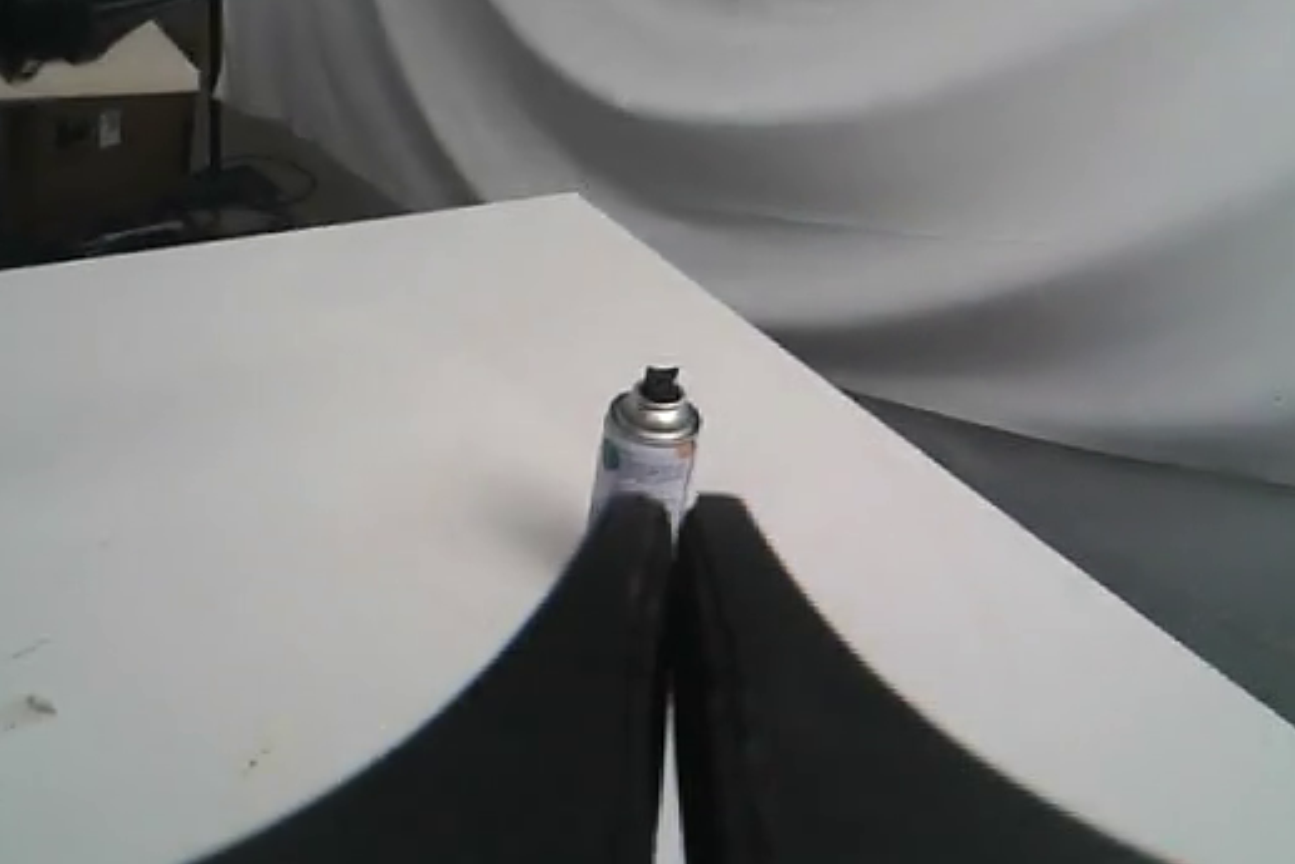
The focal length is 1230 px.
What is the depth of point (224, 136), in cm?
274.9
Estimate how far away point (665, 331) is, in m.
1.076
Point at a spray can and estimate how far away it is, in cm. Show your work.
Pixel: (650, 426)
Endpoints: (602, 440), (694, 452)
Size in the image = sqrt((694 - 602)^2 + (452 - 440)^2) = 93 px
Physical size: about 5.4 cm
Distance from the camera = focal length * physical size / size in the image = 1230 * 5.4 / 93 = 71.4 cm
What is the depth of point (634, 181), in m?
1.577
